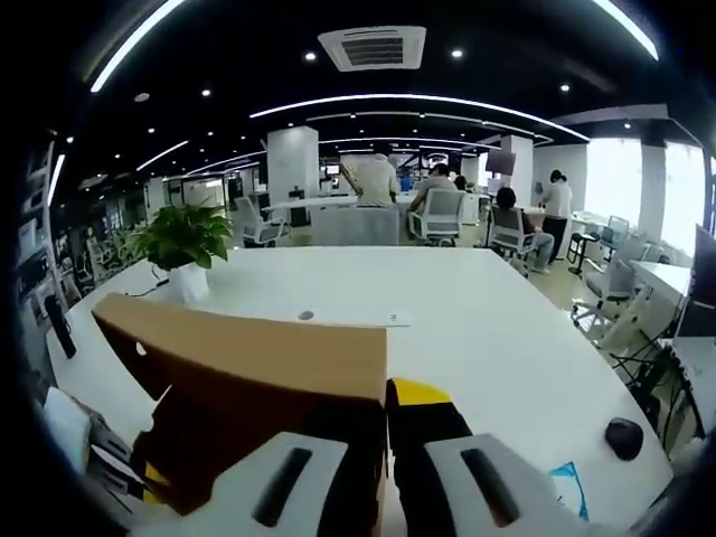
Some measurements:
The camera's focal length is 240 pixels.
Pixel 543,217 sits 105.6 in from the camera.
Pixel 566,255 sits 117.8 in from the camera.
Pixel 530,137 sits 162.2 in from the camera.
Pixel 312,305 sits 23.6 in from the camera.
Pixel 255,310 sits 22.5 in from the camera.
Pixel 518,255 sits 106.1 in from the camera.
